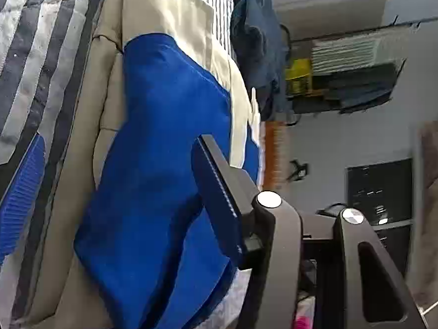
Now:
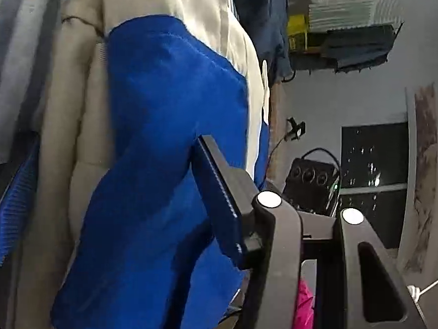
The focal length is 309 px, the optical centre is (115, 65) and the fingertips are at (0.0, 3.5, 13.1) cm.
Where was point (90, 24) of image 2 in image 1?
[112, 41]
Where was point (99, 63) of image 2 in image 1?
[117, 68]
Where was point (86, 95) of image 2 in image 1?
[109, 89]
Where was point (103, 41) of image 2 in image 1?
[120, 53]
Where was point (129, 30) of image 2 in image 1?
[137, 42]
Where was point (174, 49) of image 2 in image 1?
[166, 54]
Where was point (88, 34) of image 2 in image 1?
[110, 47]
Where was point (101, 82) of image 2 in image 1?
[118, 81]
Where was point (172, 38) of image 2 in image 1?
[165, 47]
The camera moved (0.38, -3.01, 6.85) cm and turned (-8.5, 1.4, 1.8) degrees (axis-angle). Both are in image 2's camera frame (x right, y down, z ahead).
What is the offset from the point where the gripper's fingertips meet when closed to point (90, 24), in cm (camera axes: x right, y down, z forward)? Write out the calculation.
Match in image 1: (112, 41)
Lens distortion: small
Without the rotation = (112, 41) rotated by (8.5, -1.4, -1.8) degrees = (103, -6)
Parallax in y = -6 − 24 = -30 px
Pixels from centre = -6 − 65 = -71 px
Depth = (focal length × move down − pixels from centre × move ahead) ÷ parallax = (309 × (-3.01) − (-71) × 6.85) ÷ (-30) = (-930.09 − (-486.35)) ÷ (-30) = -443.74 ÷ (-30) = 14.8 cm
Right of the camera = (x − centre x) × depth ÷ focal length = (90 − 115) × 14.8 ÷ 309 = -1.2 cm
Down from the camera = (y − centre y) × depth ÷ focal length = (24 − 65) × 14.8 ÷ 309 = -2.0 cm
From the fingertips = (right, down, depth) − fingertips = (-1.2, -2.0, 14.8) − (0.0, 3.5, 13.1) = (-1.2, -5.5, 1.7) cm
Between the fingers? no
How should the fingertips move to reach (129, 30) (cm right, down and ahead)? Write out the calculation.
Match in image 1: (137, 42)
Lens distortion: small
Without the rotation = (137, 42) rotated by (8.5, -1.4, -1.8) degrees = (128, -5)
Parallax in y = -5 − 30 = -35 px
Pixels from centre = -5 − 65 = -70 px
Depth = (focal length × move down − pixels from centre × move ahead) ÷ parallax = (309 × (-3.01) − (-70) × 6.85) ÷ (-35) = (-930.09 − (-479.5)) ÷ (-35) = -450.59 ÷ (-35) = 12.9 cm
Right of the camera = (x − centre x) × depth ÷ focal length = (129 − 115) × 12.9 ÷ 309 = 0.6 cm
Down from the camera = (y − centre y) × depth ÷ focal length = (30 − 65) × 12.9 ÷ 309 = -1.5 cm
From the fingertips = (right, down, depth) − fingertips = (0.6, -1.5, 12.9) − (0.0, 3.5, 13.1) = (0.6, -5.0, -0.2) cm
Between the fingers? no
